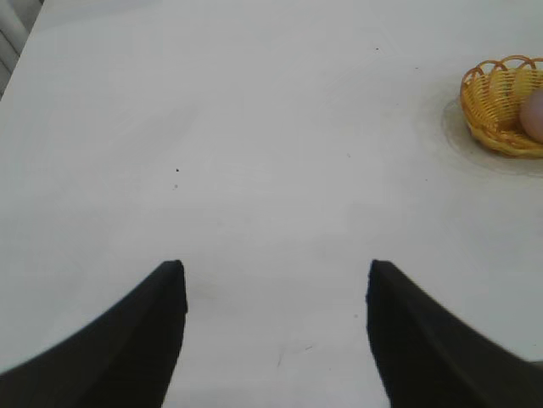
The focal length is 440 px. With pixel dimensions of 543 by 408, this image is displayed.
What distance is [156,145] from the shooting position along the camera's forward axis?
45.1 centimetres

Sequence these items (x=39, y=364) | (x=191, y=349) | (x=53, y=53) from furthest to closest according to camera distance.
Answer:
(x=53, y=53) > (x=191, y=349) > (x=39, y=364)

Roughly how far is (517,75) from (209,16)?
0.376m

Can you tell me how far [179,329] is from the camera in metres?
0.116

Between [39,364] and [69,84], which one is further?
[69,84]

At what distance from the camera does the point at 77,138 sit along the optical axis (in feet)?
1.503

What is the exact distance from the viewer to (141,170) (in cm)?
43.2

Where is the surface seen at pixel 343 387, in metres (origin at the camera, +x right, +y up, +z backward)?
(0.047, -0.138, -0.313)

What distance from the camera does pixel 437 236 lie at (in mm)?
383

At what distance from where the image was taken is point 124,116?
0.476 metres

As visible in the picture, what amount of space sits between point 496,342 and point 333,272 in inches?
5.10

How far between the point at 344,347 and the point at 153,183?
0.229 m

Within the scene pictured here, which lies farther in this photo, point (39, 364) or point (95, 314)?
point (95, 314)

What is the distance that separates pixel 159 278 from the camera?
0.106 meters

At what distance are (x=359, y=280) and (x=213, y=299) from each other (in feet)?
0.392

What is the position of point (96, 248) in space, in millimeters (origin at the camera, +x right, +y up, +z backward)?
(-157, -49, -383)

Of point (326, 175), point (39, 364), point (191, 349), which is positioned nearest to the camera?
point (39, 364)

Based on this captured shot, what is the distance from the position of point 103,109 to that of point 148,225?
166mm

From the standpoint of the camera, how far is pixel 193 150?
1.465 ft

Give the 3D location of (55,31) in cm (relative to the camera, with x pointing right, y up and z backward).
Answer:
(-28.1, 20.4, -56.2)

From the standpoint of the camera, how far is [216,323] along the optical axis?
341 millimetres

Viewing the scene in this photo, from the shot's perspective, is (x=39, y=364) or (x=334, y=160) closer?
(x=39, y=364)

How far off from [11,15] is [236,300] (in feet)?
1.659
